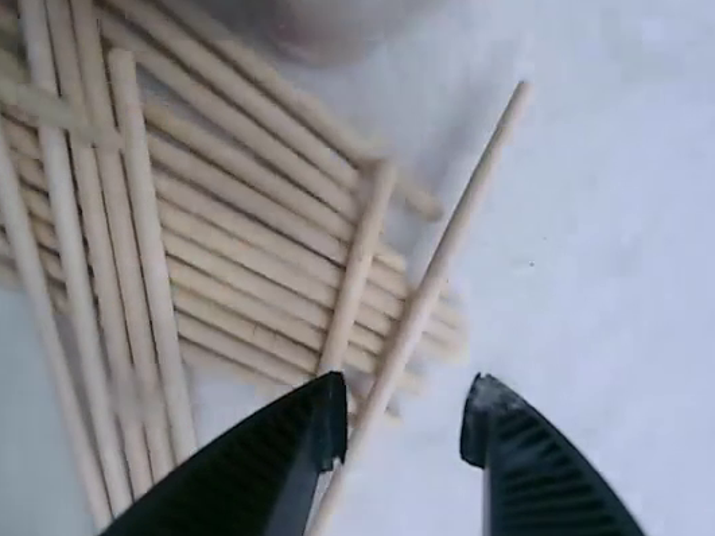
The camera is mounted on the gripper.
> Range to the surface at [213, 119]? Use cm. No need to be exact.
About 14 centimeters
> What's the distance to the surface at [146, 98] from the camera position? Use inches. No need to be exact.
About 5 inches
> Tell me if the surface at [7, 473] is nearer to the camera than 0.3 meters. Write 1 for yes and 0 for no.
1
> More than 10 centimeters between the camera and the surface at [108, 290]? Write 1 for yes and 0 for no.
1
